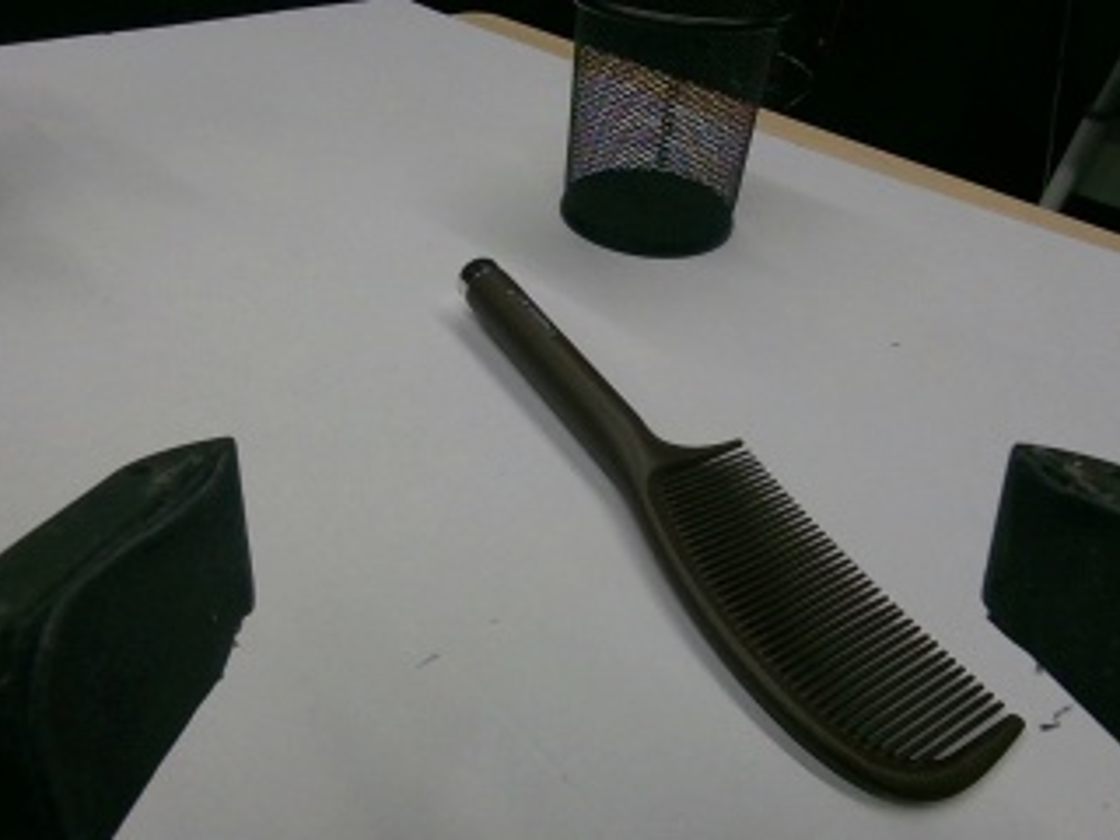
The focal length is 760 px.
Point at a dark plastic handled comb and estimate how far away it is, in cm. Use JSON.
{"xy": [757, 561], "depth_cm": 20.1}
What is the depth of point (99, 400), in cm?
24.5
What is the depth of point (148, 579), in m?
0.066
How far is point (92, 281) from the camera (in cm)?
29.7
